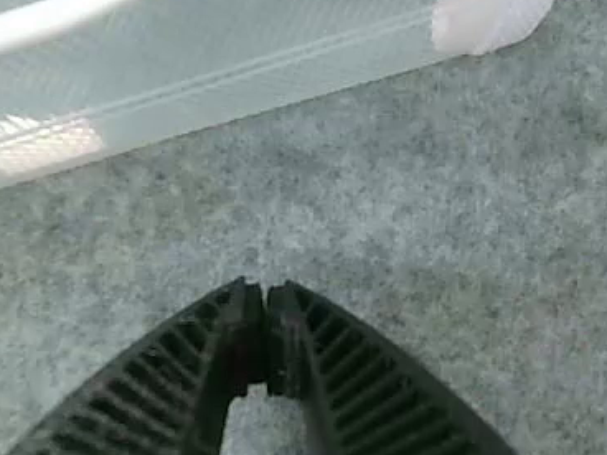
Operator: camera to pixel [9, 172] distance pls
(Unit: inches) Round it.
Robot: ~6 inches.
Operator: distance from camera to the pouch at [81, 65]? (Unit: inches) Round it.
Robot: ~6 inches.
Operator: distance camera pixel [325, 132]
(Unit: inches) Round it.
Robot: ~6 inches.
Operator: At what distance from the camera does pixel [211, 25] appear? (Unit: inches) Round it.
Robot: ~6 inches.
